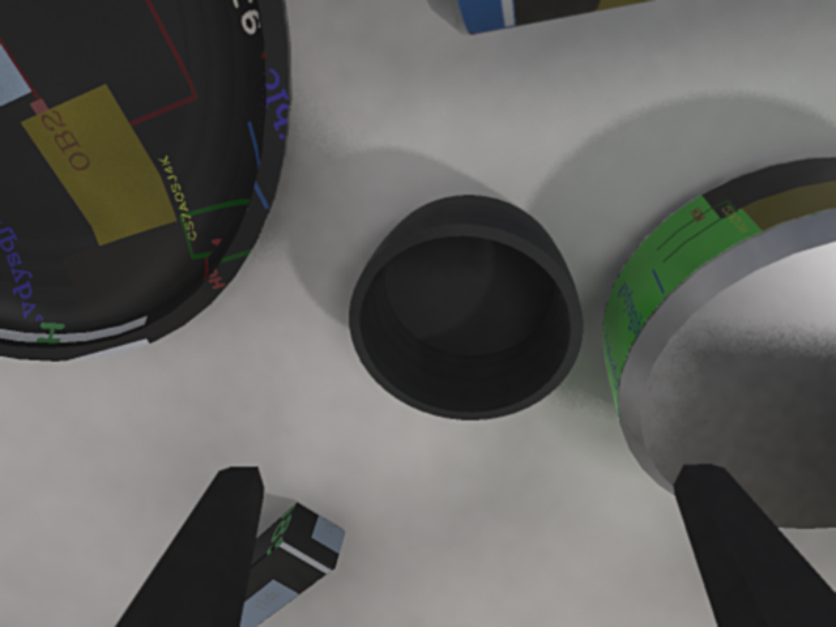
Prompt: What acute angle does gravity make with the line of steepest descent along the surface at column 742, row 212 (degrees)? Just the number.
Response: 0

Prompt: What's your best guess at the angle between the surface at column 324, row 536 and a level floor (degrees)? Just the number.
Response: 90

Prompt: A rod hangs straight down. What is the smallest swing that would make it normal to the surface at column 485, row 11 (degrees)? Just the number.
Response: 61

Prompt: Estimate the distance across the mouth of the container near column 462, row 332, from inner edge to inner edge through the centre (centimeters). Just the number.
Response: 4.9

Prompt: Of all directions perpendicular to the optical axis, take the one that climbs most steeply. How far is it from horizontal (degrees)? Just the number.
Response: 33

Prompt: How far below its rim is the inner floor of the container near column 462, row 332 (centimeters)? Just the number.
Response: 2.2

